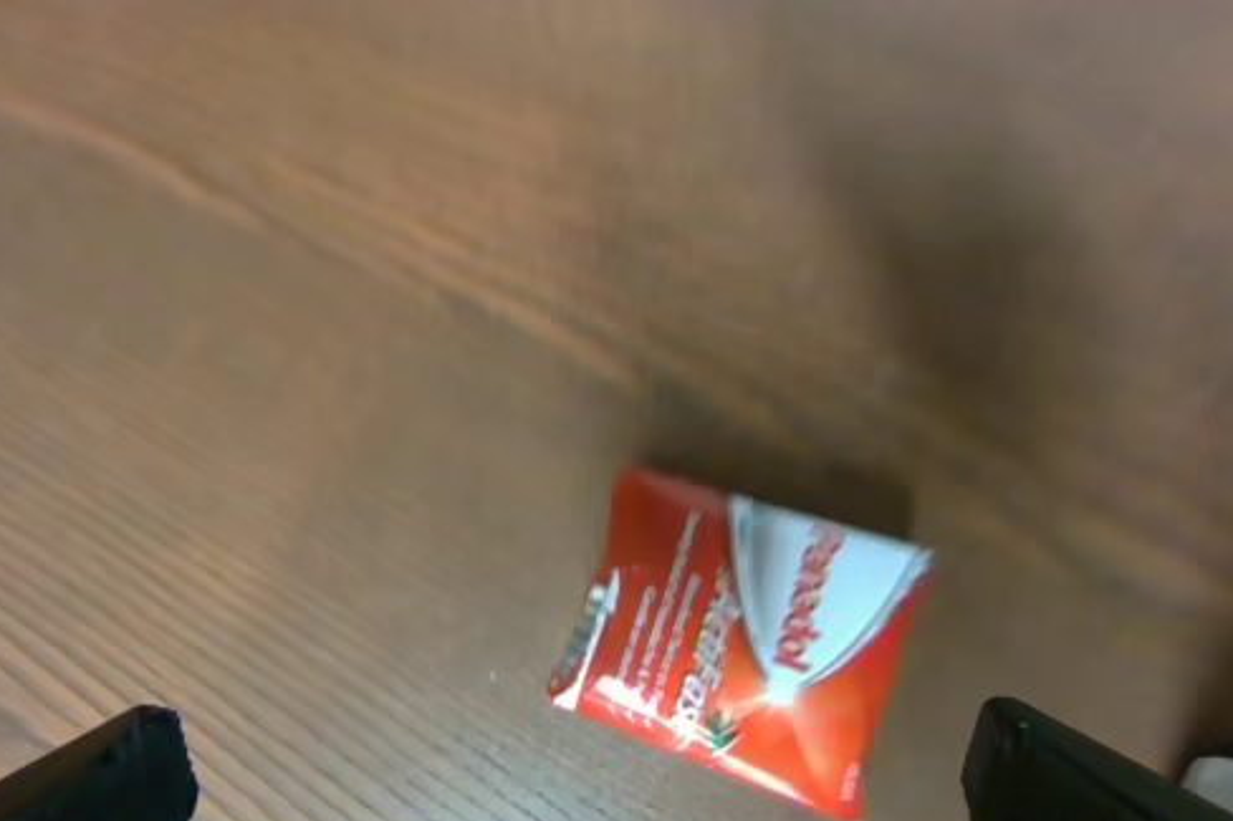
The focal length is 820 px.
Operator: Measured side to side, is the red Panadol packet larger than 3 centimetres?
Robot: Yes
